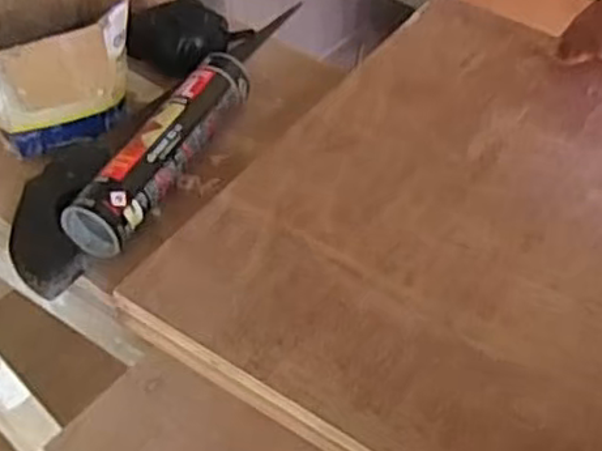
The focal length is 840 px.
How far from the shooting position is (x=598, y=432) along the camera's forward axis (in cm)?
48.9

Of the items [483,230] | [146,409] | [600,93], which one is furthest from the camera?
[600,93]

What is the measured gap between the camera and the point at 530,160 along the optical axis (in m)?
0.653

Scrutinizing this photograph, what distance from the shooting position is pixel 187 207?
660 millimetres

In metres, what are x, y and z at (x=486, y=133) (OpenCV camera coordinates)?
(0.149, -0.072, 0.668)

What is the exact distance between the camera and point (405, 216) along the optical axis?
23.99 inches

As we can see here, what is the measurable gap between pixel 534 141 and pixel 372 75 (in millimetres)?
149

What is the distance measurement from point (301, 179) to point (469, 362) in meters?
0.191

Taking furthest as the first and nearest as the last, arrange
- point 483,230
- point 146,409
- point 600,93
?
1. point 600,93
2. point 483,230
3. point 146,409

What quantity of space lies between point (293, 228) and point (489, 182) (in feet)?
0.513

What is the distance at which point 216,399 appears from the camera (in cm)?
54.9

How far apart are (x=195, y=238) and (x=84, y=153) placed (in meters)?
0.143

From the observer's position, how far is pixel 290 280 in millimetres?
568

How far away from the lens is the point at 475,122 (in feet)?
2.227

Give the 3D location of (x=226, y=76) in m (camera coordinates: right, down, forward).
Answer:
(-0.061, -0.124, 0.717)

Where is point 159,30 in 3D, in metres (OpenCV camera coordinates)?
(-0.122, -0.169, 0.750)

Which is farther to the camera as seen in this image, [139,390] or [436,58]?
[436,58]

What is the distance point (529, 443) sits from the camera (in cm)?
48.5

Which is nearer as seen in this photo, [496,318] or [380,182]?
[496,318]

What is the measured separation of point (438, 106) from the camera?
692 mm

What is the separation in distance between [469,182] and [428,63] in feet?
0.473

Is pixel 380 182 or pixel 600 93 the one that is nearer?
pixel 380 182

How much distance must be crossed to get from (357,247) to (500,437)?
0.168 meters
